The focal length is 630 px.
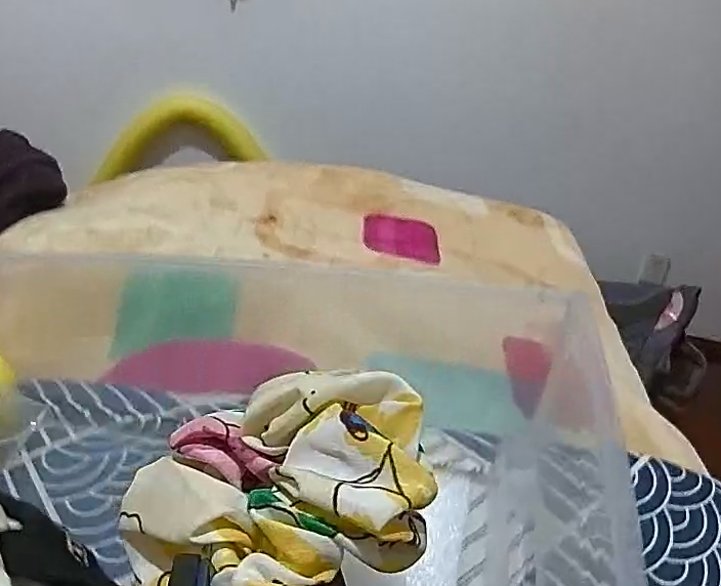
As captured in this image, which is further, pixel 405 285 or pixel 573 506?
pixel 405 285

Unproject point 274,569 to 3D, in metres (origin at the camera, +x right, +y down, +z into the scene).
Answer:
(-0.013, 0.045, 0.097)

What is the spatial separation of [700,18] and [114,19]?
141.8 cm

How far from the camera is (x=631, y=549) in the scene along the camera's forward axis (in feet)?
0.357

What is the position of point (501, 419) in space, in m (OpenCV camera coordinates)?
(0.049, 0.042, 0.213)

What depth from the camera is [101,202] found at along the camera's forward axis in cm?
63.4

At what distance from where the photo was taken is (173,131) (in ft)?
4.713

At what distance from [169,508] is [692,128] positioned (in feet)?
5.662

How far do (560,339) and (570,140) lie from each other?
1453mm

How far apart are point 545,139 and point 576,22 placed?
0.313m

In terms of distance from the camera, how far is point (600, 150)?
4.964ft

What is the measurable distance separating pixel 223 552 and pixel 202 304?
0.372ft

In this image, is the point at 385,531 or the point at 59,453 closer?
the point at 385,531

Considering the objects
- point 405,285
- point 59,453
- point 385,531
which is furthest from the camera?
point 59,453

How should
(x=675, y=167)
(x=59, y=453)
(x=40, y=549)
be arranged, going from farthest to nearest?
1. (x=675, y=167)
2. (x=59, y=453)
3. (x=40, y=549)

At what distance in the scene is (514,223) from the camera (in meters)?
0.810

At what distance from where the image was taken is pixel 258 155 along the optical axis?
147.7 cm

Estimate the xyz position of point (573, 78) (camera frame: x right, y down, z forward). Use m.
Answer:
(0.527, -0.536, 1.430)

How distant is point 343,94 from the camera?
1443 millimetres

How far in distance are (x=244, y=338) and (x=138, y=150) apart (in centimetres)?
137.9

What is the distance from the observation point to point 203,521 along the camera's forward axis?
110 millimetres

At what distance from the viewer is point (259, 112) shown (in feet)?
4.762

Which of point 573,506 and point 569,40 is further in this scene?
point 569,40
